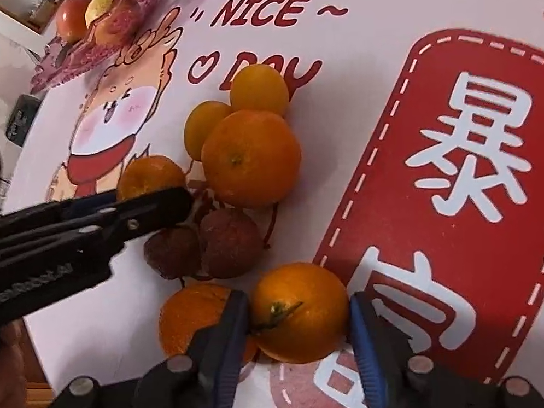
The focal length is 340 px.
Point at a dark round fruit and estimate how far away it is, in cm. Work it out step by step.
Position in the image: (232, 245)
Endpoints: (228, 208), (234, 277)
Span in pixels = sqrt((234 - 228)^2 + (277 - 208)^2) = 69 px
Physical span ≈ 3.1 cm
Distance = focal length * physical span / span in pixels = 340 * 3.1 / 69 = 15.3 cm
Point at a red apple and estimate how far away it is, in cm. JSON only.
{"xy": [71, 13], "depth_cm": 27.9}
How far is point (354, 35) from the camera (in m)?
0.17
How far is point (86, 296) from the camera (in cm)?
22.9
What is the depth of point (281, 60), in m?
0.19
